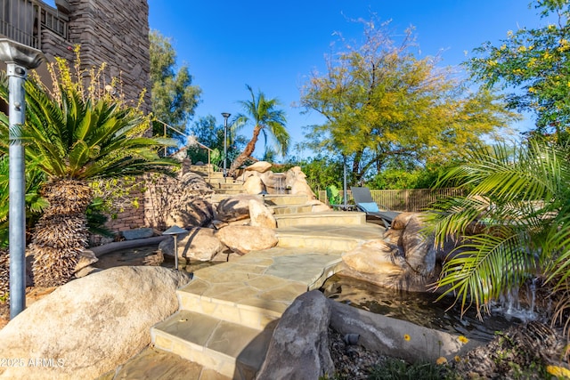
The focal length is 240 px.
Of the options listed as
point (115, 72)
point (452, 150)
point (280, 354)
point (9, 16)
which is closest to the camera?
point (280, 354)

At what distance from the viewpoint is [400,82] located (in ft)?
39.4

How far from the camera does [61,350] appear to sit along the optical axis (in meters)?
2.02

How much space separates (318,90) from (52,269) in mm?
13042

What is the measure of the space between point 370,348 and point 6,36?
824cm

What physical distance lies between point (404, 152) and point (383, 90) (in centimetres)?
335

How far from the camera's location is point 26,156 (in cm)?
288

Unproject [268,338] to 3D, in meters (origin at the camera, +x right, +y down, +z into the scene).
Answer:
(-0.15, 1.32, 2.14)

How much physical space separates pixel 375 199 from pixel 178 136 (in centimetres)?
1493

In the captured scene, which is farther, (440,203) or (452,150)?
(452,150)

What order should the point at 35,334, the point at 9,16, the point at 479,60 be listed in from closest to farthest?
the point at 35,334, the point at 9,16, the point at 479,60

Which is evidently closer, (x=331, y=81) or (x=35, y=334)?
(x=35, y=334)

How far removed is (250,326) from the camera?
7.73ft

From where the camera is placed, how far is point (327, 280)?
3.60 metres

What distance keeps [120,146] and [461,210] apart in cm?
394

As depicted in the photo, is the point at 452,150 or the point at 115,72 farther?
the point at 452,150

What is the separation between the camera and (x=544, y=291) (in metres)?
1.89

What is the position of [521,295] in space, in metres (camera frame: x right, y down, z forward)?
(2.29, 1.03, 2.34)

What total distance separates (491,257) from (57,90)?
7.07 meters

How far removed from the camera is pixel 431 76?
11.9 m

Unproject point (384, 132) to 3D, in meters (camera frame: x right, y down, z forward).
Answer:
(4.90, -2.86, 11.95)

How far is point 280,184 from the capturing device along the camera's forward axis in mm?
11484

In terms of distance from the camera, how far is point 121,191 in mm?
5258
